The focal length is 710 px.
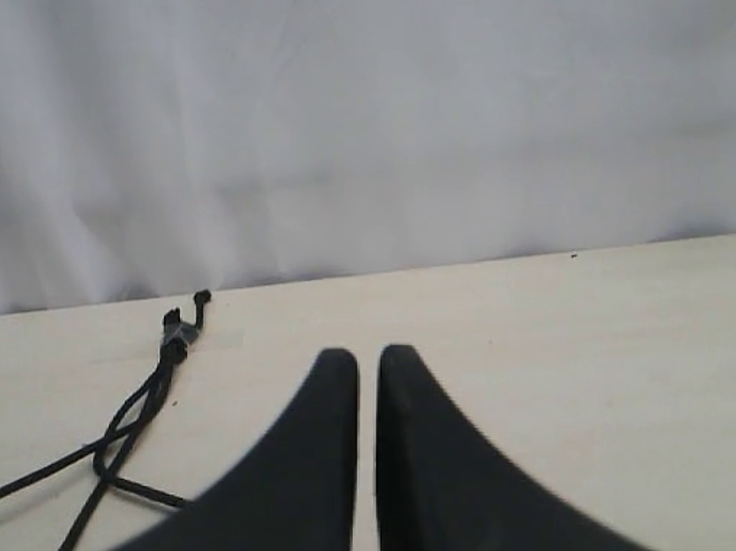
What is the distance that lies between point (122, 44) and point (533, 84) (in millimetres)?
399

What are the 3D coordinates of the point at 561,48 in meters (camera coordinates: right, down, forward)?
(0.179, -0.211, 0.662)

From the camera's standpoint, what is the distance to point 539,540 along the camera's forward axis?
64 millimetres

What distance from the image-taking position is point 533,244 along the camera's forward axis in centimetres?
74.8

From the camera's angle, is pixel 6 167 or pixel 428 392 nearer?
pixel 428 392

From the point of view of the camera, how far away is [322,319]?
68.1 centimetres

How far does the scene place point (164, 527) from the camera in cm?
6.5

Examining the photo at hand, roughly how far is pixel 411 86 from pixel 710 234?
335 mm

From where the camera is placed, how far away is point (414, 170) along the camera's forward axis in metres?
0.721

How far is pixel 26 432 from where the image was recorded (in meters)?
0.575

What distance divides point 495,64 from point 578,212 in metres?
0.174

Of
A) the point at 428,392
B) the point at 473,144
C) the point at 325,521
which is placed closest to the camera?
the point at 325,521

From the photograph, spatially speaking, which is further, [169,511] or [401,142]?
[401,142]

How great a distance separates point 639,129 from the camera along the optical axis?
691mm

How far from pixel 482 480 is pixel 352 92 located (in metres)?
0.646

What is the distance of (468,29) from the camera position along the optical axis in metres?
0.660

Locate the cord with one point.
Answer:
(135, 421)

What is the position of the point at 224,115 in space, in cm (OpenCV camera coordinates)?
(-14.5, -16.1, 70.7)
